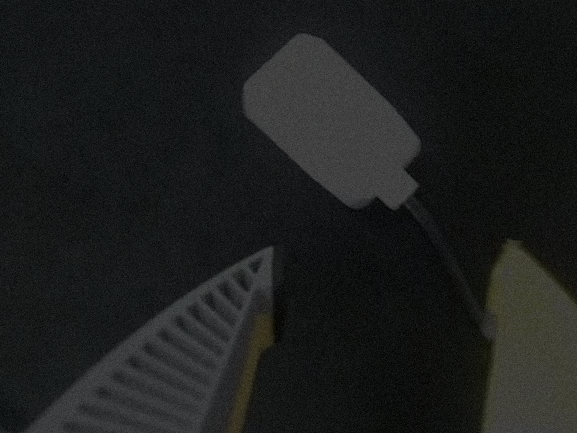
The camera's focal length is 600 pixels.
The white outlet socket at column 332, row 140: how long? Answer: 2.4in
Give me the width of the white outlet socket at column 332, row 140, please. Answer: 1.4in
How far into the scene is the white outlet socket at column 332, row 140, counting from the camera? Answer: 7.2in
